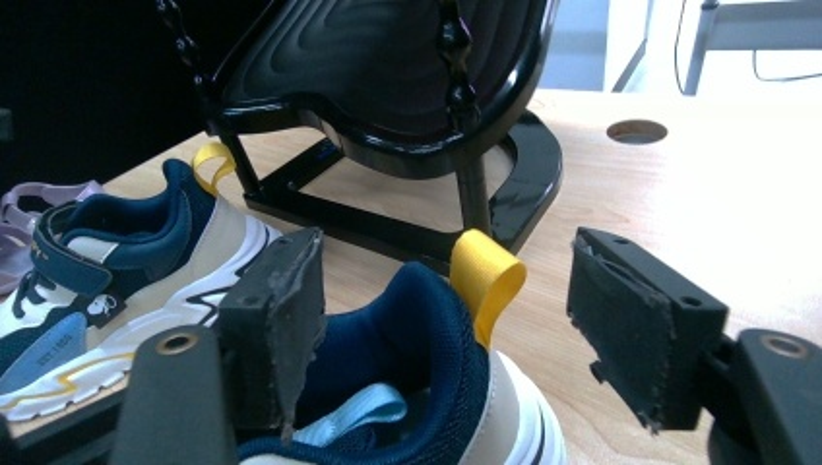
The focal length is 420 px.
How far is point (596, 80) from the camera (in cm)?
157.9
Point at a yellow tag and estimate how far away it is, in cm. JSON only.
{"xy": [489, 272], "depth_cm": 12.5}
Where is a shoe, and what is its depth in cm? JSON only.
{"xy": [140, 260], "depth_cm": 24.4}
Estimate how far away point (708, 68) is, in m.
1.553
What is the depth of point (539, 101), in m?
0.467
